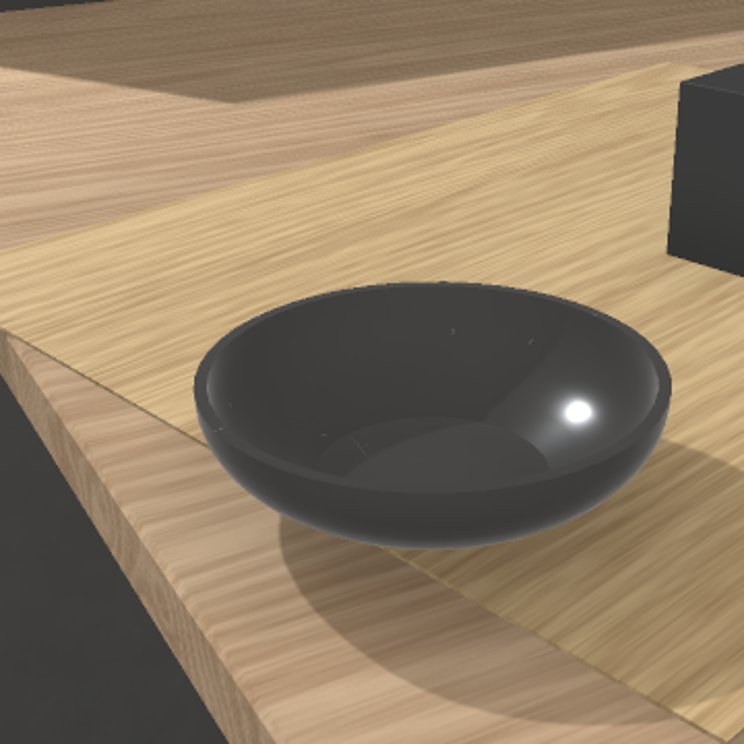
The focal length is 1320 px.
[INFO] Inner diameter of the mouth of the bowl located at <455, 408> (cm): 12.1 cm
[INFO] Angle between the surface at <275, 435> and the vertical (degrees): 56 deg
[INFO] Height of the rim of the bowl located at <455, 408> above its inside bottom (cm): 3.2 cm
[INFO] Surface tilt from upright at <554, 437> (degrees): 63 deg
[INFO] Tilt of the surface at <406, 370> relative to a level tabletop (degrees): 37 deg
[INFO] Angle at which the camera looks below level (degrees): 26 deg
